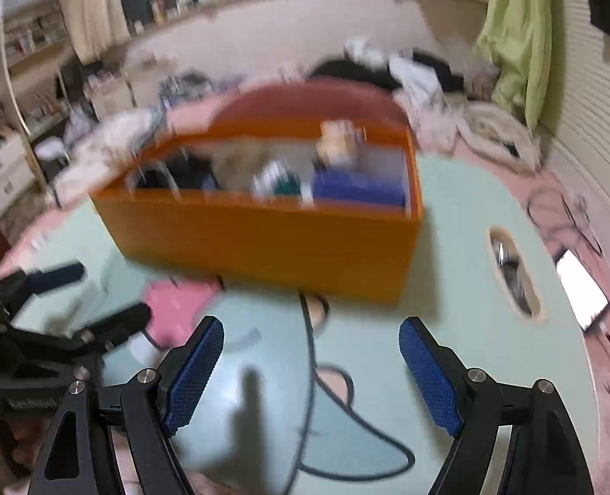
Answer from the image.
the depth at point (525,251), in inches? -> The camera is 7.0 inches from point (525,251).
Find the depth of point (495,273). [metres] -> Close to 0.166 metres.
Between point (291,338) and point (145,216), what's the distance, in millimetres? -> They're about 125 millimetres apart.
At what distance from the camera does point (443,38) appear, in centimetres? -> Around 85.3 centimetres.
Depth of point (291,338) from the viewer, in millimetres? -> Around 148 millimetres.
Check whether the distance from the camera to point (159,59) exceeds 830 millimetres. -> yep
